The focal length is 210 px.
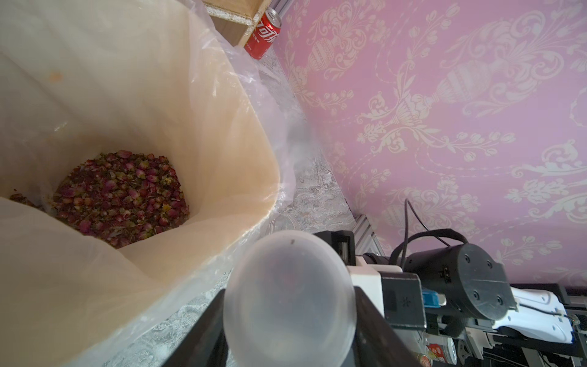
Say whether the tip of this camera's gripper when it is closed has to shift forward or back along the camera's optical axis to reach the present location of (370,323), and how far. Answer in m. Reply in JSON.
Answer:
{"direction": "back", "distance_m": 0.024}

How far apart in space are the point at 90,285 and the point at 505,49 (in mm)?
709

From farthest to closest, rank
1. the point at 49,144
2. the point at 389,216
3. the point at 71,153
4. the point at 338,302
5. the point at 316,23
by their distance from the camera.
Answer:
the point at 389,216
the point at 316,23
the point at 71,153
the point at 49,144
the point at 338,302

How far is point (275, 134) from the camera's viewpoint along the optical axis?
0.207 metres

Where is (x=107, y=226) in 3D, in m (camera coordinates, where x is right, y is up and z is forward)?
(-0.254, -0.060, 0.284)

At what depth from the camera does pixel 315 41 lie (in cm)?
66.4

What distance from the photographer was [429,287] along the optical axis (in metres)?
0.193

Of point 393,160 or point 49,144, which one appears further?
point 393,160

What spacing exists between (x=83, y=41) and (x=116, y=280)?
18.3cm

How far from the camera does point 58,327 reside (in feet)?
0.312

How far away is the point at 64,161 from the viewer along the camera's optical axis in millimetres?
265

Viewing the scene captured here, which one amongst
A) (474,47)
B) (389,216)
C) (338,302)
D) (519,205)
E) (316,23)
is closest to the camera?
(338,302)

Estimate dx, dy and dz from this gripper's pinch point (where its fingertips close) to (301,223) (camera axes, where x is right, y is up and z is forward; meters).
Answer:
(0.027, -0.058, 0.462)

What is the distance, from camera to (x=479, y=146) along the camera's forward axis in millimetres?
505

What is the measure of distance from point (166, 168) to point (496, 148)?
71.1cm

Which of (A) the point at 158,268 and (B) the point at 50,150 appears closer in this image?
(A) the point at 158,268

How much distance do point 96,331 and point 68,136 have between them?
26.1cm

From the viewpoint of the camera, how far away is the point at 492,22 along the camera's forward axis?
42.5 cm

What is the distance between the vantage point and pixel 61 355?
3.51 inches

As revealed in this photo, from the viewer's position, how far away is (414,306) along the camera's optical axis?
0.425ft

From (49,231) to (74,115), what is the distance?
18.4 cm

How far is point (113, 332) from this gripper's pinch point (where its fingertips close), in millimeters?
89

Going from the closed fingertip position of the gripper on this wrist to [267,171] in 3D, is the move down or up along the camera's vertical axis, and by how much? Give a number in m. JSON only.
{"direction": "up", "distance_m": 0.058}

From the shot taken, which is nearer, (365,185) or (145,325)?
(145,325)

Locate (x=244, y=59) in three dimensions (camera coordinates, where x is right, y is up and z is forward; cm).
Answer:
(-4.8, 11.7, 21.3)

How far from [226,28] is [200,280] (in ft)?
1.168

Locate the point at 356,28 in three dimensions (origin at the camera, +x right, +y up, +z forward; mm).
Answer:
(184, 401, 581)
